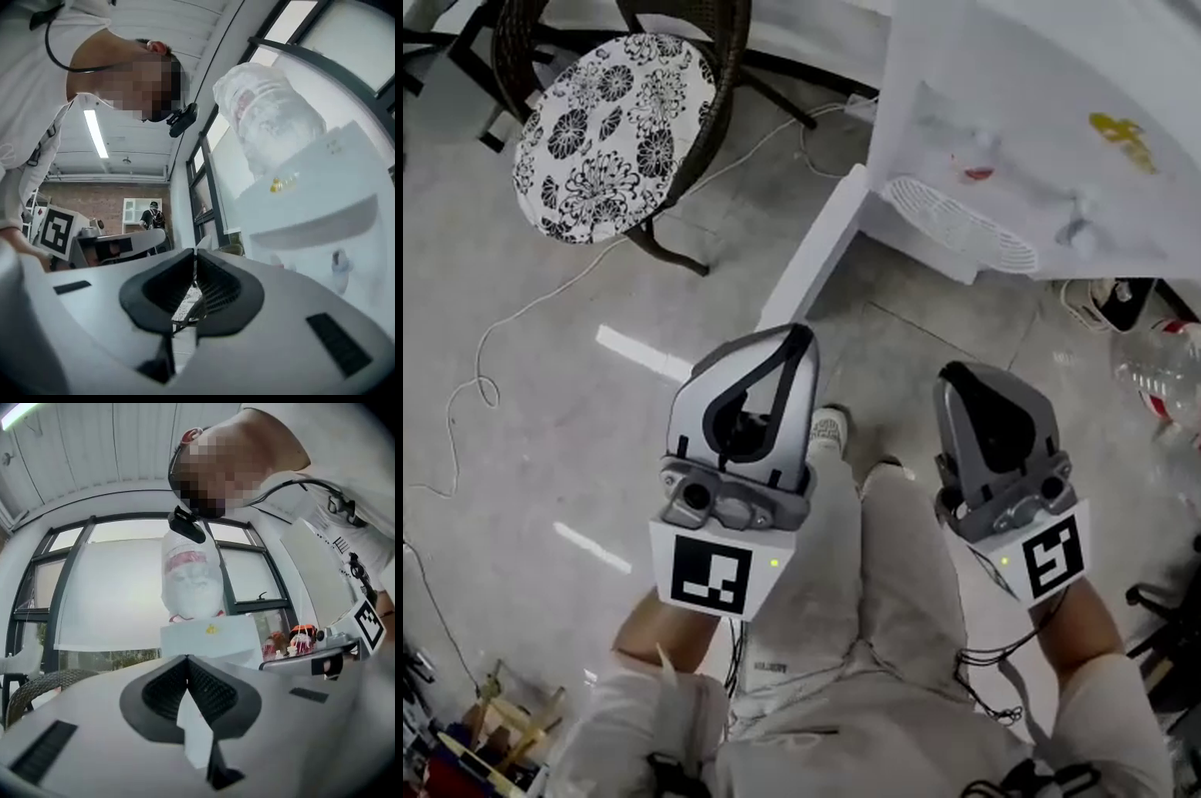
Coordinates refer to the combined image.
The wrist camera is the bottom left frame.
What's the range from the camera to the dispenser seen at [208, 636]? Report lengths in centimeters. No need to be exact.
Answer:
Its depth is about 30 centimeters.
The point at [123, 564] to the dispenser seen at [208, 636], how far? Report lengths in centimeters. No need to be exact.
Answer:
About 119 centimeters, straight-line.
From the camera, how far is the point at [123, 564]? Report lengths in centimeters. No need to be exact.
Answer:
I'd say 104 centimeters.
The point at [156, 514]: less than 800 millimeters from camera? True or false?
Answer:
False
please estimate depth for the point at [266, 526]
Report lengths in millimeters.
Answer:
I'd estimate 1538 millimeters.
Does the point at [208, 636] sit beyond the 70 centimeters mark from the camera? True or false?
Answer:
False
